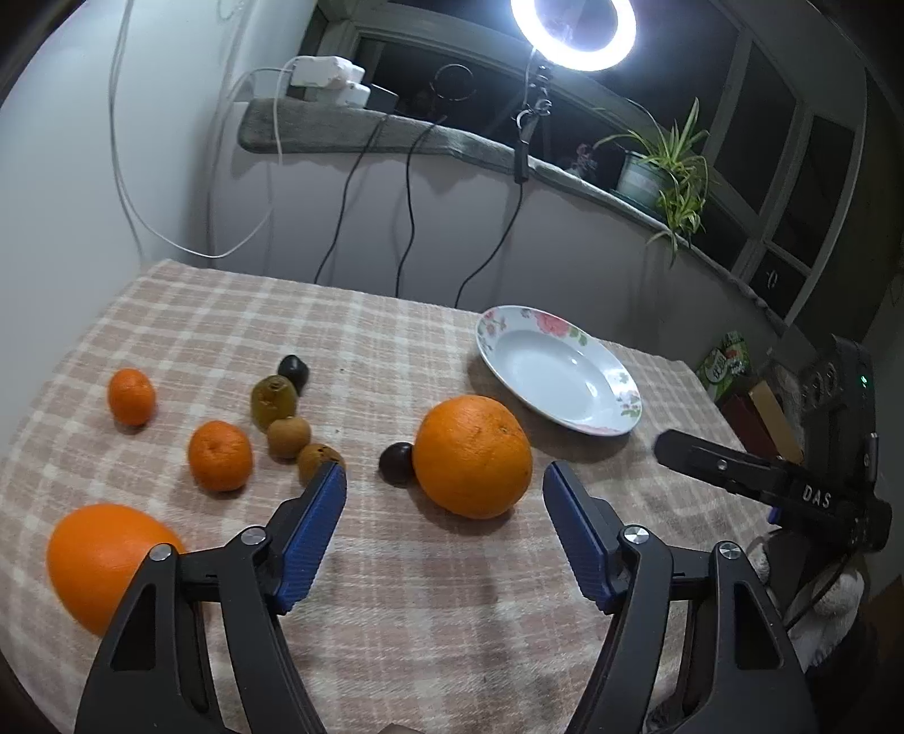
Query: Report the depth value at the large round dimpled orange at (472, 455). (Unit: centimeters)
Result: 16.7cm.
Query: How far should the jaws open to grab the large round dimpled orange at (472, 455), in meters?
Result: 0.065m.
